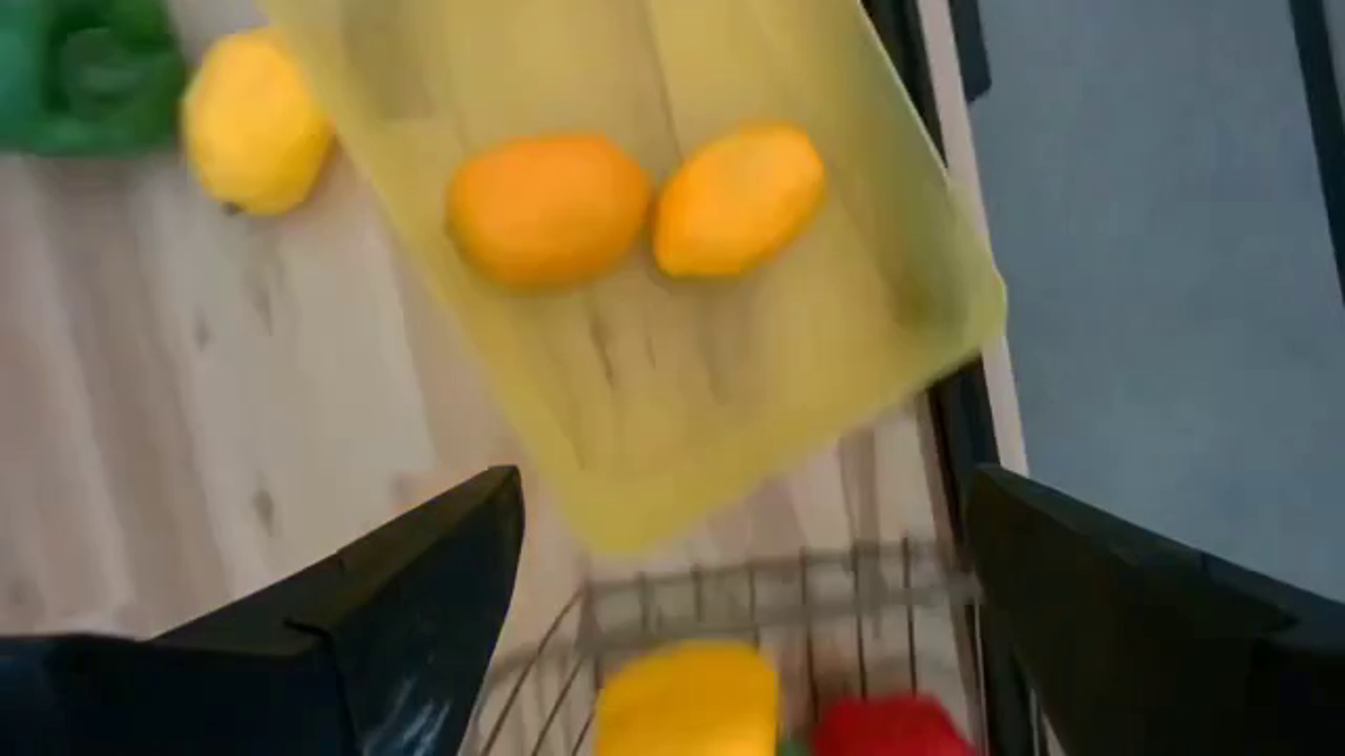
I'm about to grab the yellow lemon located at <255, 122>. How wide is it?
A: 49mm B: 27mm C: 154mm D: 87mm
A
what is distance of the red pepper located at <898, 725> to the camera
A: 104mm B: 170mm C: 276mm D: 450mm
C
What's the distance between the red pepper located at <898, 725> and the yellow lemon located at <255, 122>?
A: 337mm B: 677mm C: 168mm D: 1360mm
A
